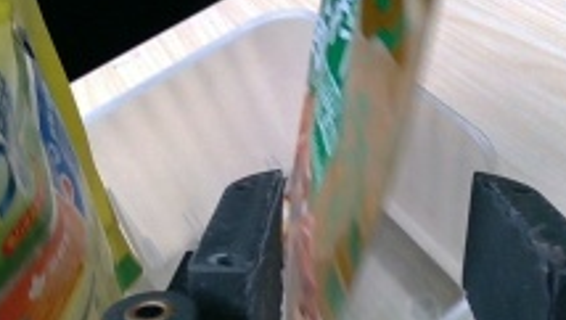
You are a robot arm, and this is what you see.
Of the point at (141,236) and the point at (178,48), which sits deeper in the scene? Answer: point at (178,48)
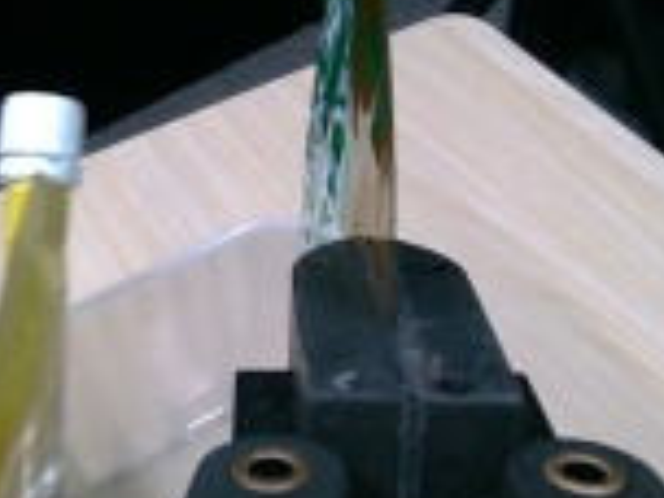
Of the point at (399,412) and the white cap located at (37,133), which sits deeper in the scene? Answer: white cap located at (37,133)
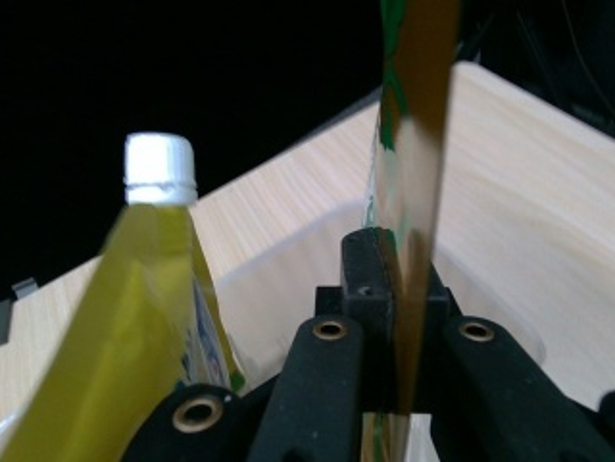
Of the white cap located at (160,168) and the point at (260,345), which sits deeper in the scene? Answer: point at (260,345)
